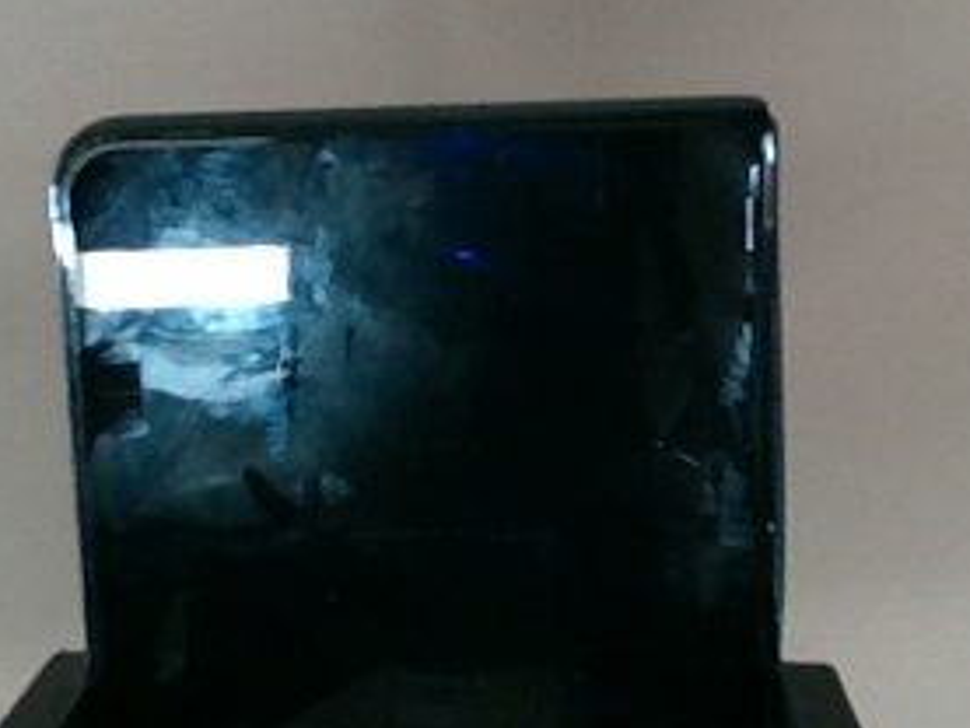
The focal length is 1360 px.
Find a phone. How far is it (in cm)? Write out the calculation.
Position in the image: (421, 372)
Edge pixels: (86, 568), (780, 559)
Apparent span = √((780 - 86)² + (568 - 559)²) = 694 px
Physical span ≈ 6.8 cm
Depth = focal length · physical span / apparent span = 1360 · 6.8 / 694 = 13.3 cm
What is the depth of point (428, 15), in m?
0.335
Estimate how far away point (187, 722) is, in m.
0.134
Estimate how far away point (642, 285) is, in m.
0.129
